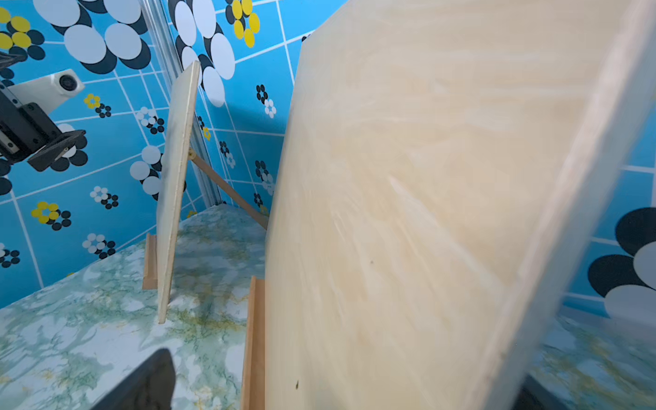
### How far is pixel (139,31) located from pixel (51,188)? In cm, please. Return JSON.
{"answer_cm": 40.0}

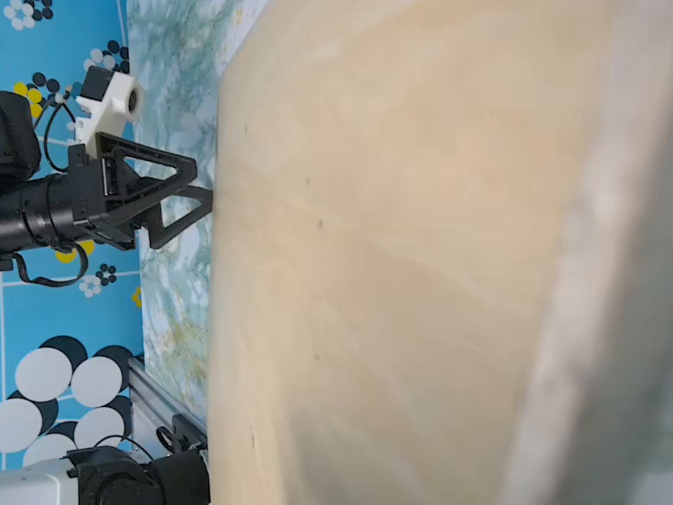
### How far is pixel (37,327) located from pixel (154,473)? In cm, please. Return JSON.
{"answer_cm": 32.9}

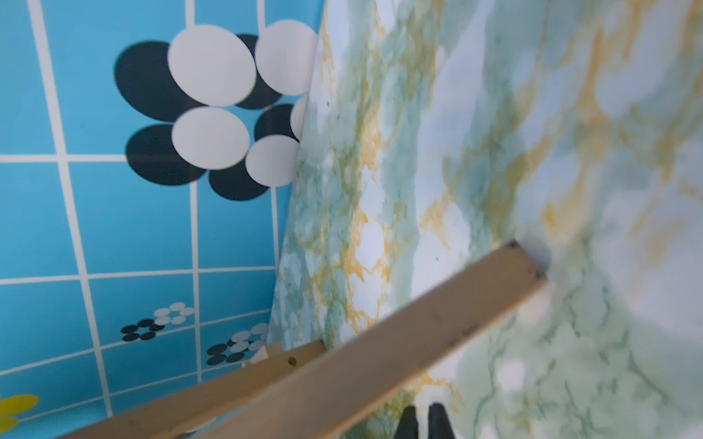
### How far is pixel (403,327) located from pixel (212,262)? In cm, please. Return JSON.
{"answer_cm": 32.6}

